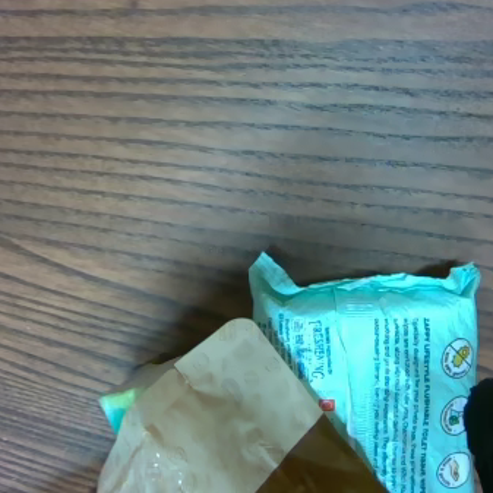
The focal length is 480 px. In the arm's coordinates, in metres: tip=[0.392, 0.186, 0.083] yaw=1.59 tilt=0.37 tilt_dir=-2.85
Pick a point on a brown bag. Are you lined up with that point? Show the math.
Brown bag: pixel (218, 420)
Where the gripper would land: (260, 326)
Gap right in the picture ≈ -0.012 m
Gap up in the picture ≈ -0.027 m
Picture right, in the arm's axes = (cos(yaw), sin(yaw)) = (cos(1.59), sin(1.59)) = (-0.019, 1.000)
Picture up, in the arm's axes = (-sin(yaw), cos(yaw)) = (-1.000, -0.019)
Move = gap right · picture right + gap up · picture up = -0.012 · (-0.019, 1.000) + (-0.027) · (-1.000, -0.019) = (0.027, -0.011) m
Target = tip + move = (0.392, 0.186) + (0.027, -0.011) = (0.419, 0.175) m
Length of the move = √(0.027² + (-0.011)²) = 0.029 m
Lined up (within 0.02 m)? 0.029 ≥ 0.02, so no
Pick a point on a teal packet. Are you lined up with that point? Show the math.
Teal packet: pixel (392, 348)
Where the gripper would land: (260, 326)
Gap right in the picture ≈ 0.041 m
Gap up in the picture ≈ -0.007 m
Picture right, in the arm's axes = (cos(yaw), sin(yaw)) = (cos(1.59), sin(1.59)) = (-0.019, 1.000)
Picture up, in the arm's axes = (-sin(yaw), cos(yaw)) = (-1.000, -0.019)
Move = gap right · picture right + gap up · picture up = 0.041 · (-0.019, 1.000) + (-0.007) · (-1.000, -0.019) = (0.006, 0.041) m
Target = tip + move = (0.392, 0.186) + (0.006, 0.041) = (0.398, 0.227) m
Length of the move = √(0.006² + 0.041²) = 0.041 m
Lined up (within 0.02 m)? 0.041 ≥ 0.02, so no
